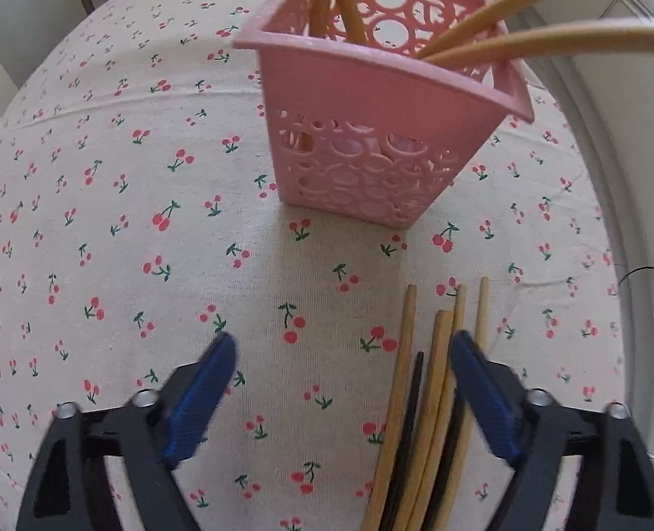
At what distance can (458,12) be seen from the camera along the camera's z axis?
0.09 m

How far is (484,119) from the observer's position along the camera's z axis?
0.07 meters

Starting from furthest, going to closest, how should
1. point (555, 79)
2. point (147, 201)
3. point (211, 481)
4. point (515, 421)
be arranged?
1. point (555, 79)
2. point (147, 201)
3. point (211, 481)
4. point (515, 421)

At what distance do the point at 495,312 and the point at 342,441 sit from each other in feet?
0.34

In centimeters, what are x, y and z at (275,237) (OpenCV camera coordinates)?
(-2.5, -1.4, 15.1)

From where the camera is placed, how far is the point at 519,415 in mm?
65

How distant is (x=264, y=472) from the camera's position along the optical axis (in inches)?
4.81

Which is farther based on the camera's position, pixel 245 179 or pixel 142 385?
pixel 245 179

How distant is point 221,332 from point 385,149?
106 millimetres

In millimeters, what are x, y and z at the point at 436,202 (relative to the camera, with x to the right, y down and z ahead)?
(60, -35, 162)

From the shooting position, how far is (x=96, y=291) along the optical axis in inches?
5.34

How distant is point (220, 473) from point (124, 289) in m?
0.10

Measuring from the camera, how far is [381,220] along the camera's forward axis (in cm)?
14.9

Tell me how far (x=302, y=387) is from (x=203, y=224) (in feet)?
0.31

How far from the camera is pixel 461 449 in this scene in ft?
0.42

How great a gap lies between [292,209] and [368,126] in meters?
0.08

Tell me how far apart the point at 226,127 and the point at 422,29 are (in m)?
0.12

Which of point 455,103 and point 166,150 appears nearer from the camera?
point 455,103

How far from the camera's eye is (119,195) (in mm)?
150

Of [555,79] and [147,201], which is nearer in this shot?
[147,201]

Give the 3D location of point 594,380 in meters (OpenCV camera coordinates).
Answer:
(0.181, 0.082, 0.141)

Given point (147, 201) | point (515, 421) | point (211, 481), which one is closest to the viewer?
point (515, 421)

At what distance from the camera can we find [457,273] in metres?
0.15
